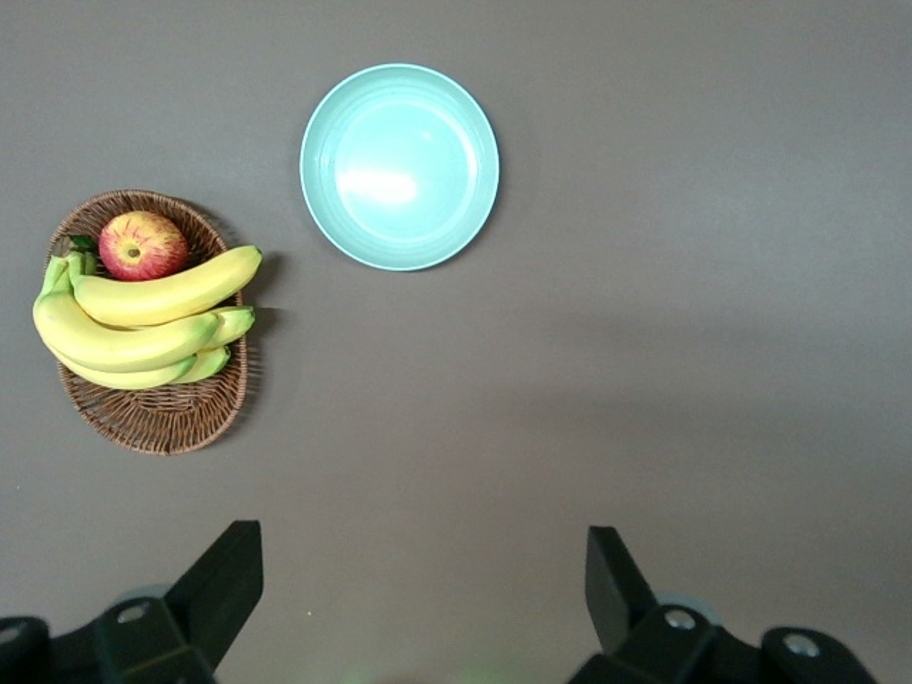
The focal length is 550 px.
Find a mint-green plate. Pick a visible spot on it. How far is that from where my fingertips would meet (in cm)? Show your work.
Where the fingertips would meet: pixel (425, 556), depth ~ 16.4 cm
Mint-green plate: pixel (401, 163), depth ~ 56.3 cm
Ahead = object depth - fingertip depth = 56.3 - 16.4 = 39.9 cm
Right of the fingertips ~ -5.0 cm
Down from the fingertips ~ -25.1 cm
Total distance = sqrt(ahead**2 + right**2 + down**2) = sqrt(39.9**2 + (-5.0)**2 + (-25.1)**2) = 47.4 cm
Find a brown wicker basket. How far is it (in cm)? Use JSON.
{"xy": [173, 419], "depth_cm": 60.9}
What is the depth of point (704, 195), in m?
0.570
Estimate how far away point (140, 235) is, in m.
0.515
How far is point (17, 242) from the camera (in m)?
0.588
